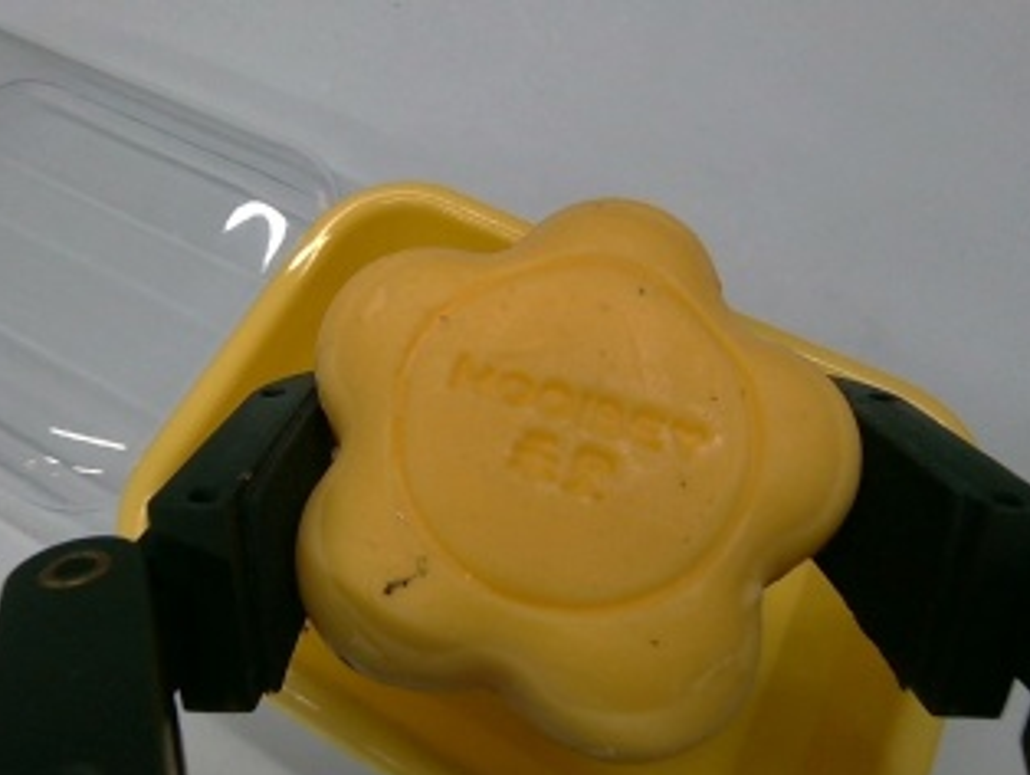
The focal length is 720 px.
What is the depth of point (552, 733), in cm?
6.3
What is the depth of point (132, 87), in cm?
19.9
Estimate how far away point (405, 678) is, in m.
0.064
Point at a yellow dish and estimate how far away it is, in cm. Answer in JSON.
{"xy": [831, 730], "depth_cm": 11.4}
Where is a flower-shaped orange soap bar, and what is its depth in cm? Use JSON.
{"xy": [595, 471], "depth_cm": 6.4}
